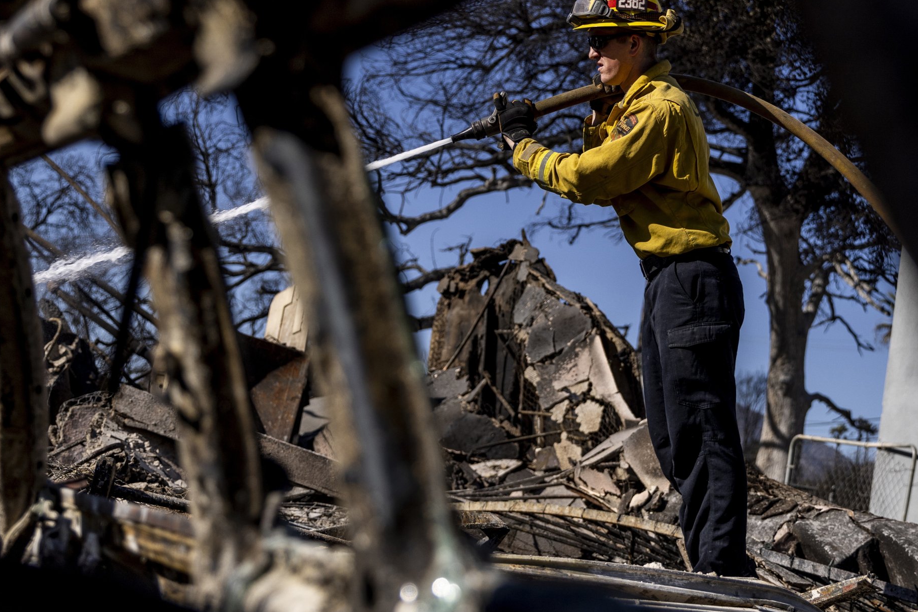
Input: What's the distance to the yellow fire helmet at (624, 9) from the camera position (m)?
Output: Around 3.842 meters.
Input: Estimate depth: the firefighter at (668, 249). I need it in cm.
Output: Around 360.8 centimeters.
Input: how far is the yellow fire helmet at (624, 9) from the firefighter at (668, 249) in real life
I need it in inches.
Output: Around 31.6 inches.
